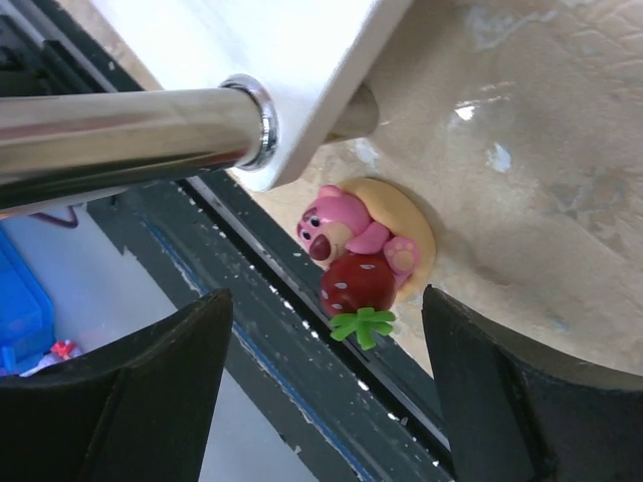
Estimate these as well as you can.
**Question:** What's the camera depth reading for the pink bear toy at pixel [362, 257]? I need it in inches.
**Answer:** 6.1

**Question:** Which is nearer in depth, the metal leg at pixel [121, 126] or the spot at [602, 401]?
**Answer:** spot at [602, 401]

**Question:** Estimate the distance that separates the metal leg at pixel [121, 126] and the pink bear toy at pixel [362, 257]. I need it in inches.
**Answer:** 3.7

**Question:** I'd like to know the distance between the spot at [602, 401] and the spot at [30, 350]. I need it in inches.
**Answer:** 30.4

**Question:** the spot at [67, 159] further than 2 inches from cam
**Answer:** yes

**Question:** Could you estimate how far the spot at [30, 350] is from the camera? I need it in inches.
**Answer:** 24.2

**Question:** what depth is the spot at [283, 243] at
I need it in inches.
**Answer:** 9.6

